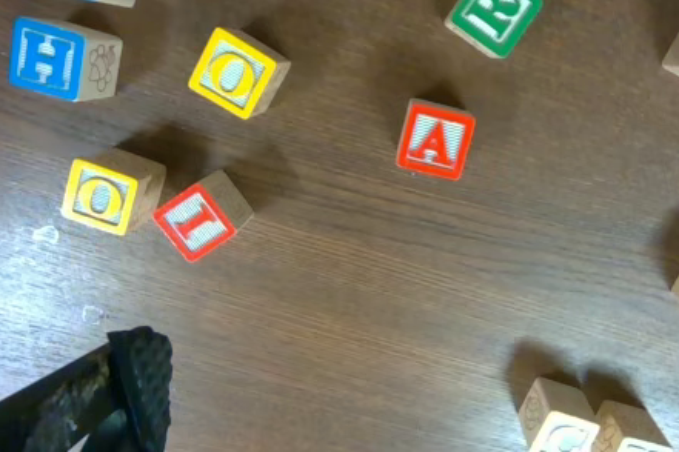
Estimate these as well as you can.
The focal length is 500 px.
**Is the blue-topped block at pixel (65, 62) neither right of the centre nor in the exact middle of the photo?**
Yes.

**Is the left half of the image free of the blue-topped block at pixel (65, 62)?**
No.

